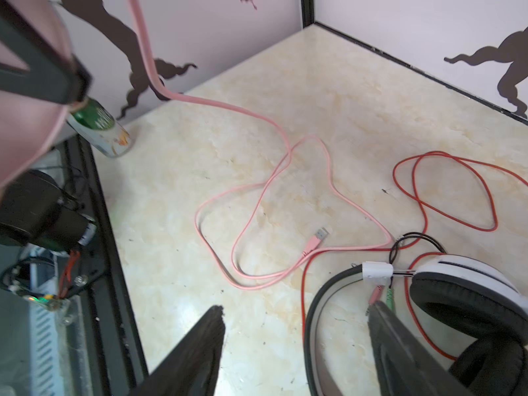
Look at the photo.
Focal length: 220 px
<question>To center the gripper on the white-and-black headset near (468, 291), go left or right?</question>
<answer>Right, that's it.</answer>
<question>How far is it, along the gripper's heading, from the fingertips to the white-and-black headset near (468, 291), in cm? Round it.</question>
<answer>Estimated 8 cm.</answer>
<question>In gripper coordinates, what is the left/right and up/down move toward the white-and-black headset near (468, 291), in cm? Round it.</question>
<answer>It's 16 cm right and 8 cm down.</answer>
